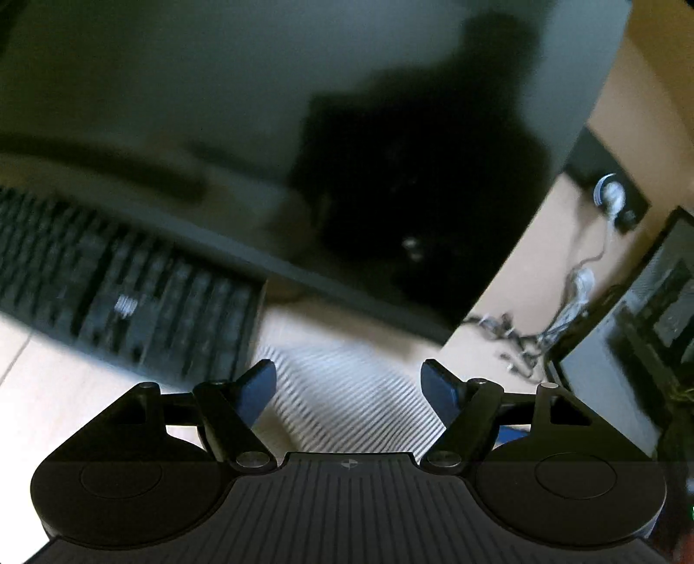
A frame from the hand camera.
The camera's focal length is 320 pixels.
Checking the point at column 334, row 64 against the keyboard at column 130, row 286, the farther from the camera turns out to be the keyboard at column 130, row 286.
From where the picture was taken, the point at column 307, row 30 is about 0.14 m away.
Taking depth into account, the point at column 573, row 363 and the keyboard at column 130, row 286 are 0.62 m apart.
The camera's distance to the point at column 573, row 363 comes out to 0.45 m.
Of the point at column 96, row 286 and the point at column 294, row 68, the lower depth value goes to the point at column 294, row 68.
